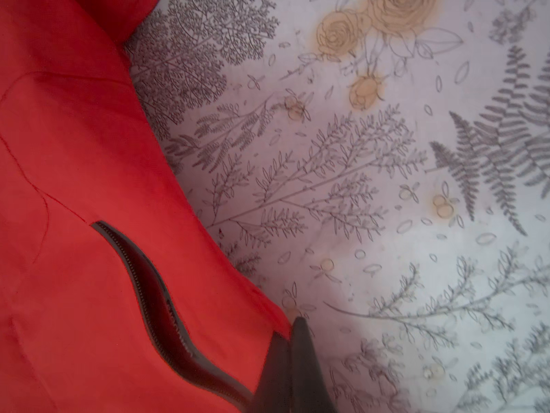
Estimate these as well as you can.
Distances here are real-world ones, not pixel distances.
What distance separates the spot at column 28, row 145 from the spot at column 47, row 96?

3.4 cm.

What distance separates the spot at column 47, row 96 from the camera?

14.9 cm.

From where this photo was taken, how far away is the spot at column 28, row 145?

15.8 cm.

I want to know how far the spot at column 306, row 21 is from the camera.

14.9 cm.

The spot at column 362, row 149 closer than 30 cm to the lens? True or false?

True.

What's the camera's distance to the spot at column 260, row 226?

16.4 cm.

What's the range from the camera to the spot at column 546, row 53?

11.7 cm.

